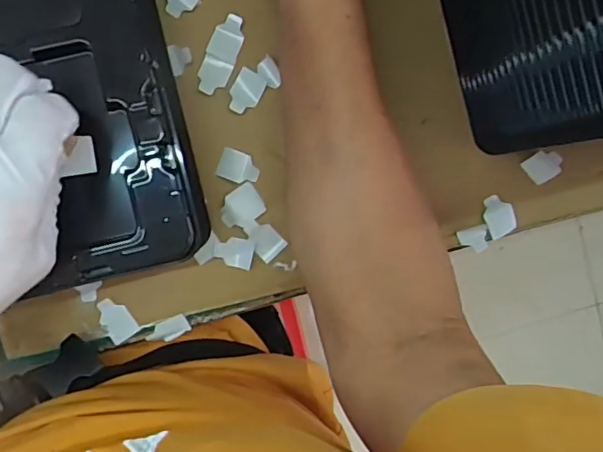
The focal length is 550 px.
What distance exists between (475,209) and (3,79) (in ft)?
0.83

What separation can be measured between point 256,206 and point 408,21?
0.463ft

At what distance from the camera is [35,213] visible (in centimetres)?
22.1

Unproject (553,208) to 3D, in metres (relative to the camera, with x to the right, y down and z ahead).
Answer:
(0.148, -0.010, 0.325)

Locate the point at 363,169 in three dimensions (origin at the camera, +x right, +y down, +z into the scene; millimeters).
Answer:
(30, -28, 272)

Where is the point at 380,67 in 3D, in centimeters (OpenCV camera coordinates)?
(4.8, -9.6, 33.5)

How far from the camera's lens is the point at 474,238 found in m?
0.34

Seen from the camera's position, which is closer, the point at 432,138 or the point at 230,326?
the point at 432,138

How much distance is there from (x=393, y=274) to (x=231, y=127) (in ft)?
0.43

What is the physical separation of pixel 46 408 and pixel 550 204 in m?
0.30

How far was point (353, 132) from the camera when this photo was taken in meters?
0.27

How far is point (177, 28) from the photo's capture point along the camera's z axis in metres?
0.32

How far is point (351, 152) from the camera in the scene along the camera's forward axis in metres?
0.27

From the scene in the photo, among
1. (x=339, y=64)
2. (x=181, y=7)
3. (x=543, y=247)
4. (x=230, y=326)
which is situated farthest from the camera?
(x=543, y=247)

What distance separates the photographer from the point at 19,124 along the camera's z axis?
218mm

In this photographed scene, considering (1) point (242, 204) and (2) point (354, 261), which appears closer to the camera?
(2) point (354, 261)

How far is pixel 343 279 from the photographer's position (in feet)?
0.93

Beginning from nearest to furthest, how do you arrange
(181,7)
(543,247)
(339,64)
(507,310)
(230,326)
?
(339,64)
(181,7)
(230,326)
(543,247)
(507,310)

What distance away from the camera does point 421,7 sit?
0.33 meters

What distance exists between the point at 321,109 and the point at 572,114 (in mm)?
113

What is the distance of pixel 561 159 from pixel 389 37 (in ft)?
0.41

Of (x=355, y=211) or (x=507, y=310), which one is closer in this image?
(x=355, y=211)

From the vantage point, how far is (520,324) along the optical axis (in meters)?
1.06
